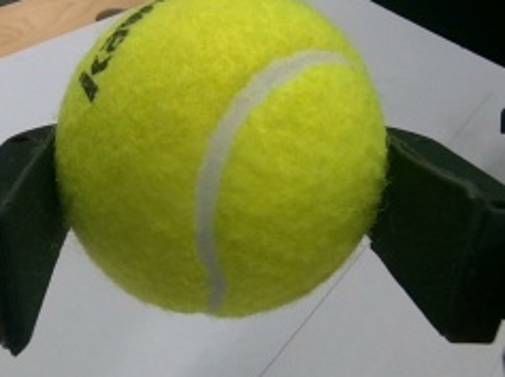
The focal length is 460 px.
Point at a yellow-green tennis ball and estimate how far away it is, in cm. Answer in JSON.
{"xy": [220, 133], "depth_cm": 7.7}
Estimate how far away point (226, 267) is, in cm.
8.6
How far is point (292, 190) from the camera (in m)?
0.080
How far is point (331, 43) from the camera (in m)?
0.086
